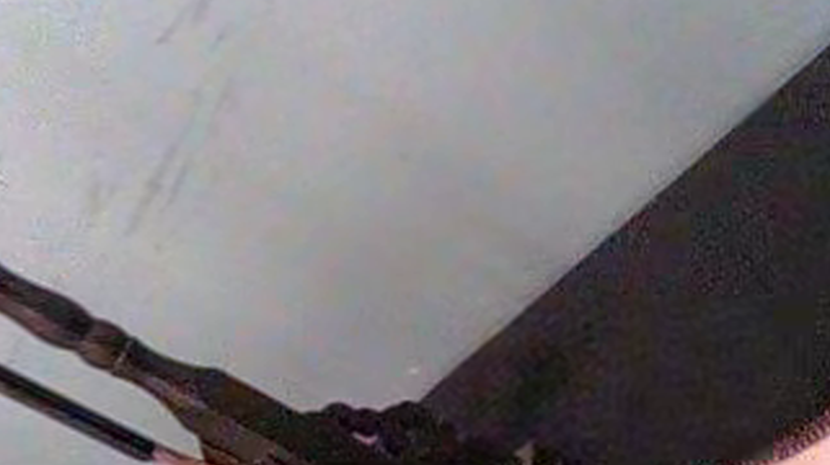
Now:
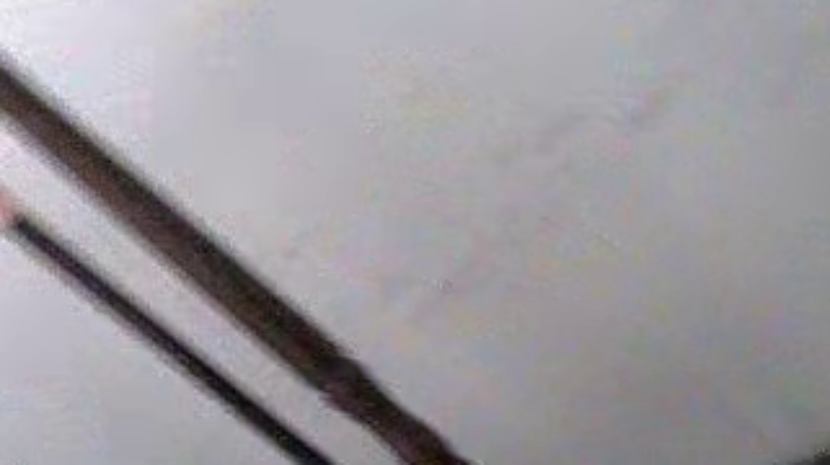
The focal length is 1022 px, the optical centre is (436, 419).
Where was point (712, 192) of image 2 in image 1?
[370, 33]
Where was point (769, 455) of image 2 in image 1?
[508, 298]
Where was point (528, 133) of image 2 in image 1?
[176, 4]
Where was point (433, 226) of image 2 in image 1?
[116, 124]
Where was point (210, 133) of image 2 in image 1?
out of view
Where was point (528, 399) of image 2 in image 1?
[268, 289]
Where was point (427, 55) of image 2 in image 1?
out of view
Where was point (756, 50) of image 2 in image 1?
out of view
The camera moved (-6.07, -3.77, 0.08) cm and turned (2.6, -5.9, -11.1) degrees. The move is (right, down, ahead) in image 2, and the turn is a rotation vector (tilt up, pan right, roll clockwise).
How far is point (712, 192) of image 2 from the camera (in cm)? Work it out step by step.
In image 1: (370, 33)
Lens distortion: small
Without the rotation = (370, 33) rotated by (-2.6, 5.9, 11.1) degrees = (545, 89)
Parallax in x = 545 − 712 = -167 px
Pixels from centre = 545 − 436 = 109 px
Depth = (focal length × move right − pixels from centre × move ahead) / parallax = (1022 × (-6.07) − 109 × 0.08) / (-167) = (-6203.54 − 8.72) / (-167) = -6212.26 / (-167) = 37.2 cm
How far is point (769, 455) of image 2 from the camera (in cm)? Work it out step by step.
In image 1: (508, 298)
Lens distortion: small
Without the rotation = (508, 298) rotated by (-2.6, 5.9, 11.1) degrees = (632, 370)
Parallax in x = 632 − 769 = -137 px
Pixels from centre = 632 − 436 = 196 px
Depth = (focal length × move right − pixels from centre × move ahead) / parallax = (1022 × (-6.07) − 196 × 0.08) / (-137) = (-6203.54 − 15.68) / (-137) = -6219.22 / (-137) = 45.4 cm
